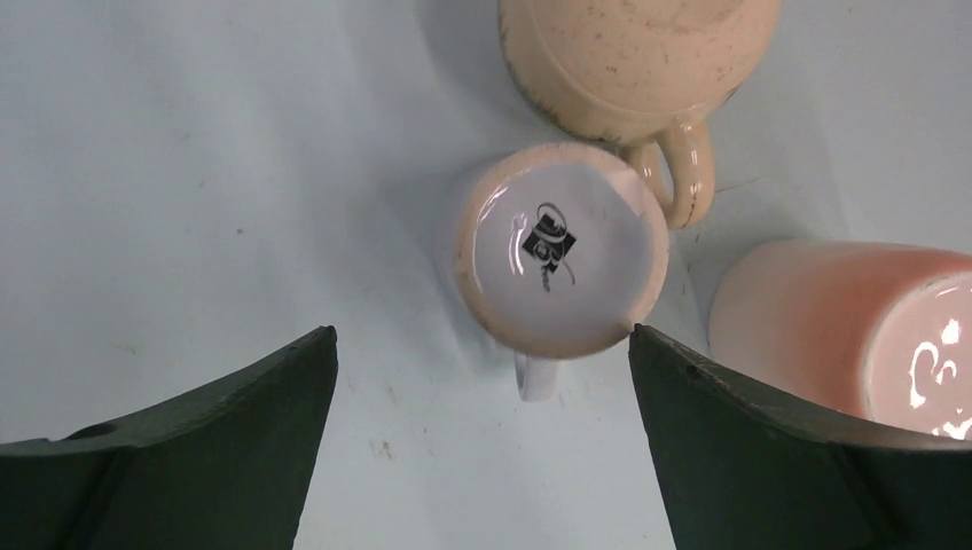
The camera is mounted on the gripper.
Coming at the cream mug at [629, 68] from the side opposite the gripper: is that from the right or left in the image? Right.
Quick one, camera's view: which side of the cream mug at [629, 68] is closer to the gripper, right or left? Left.
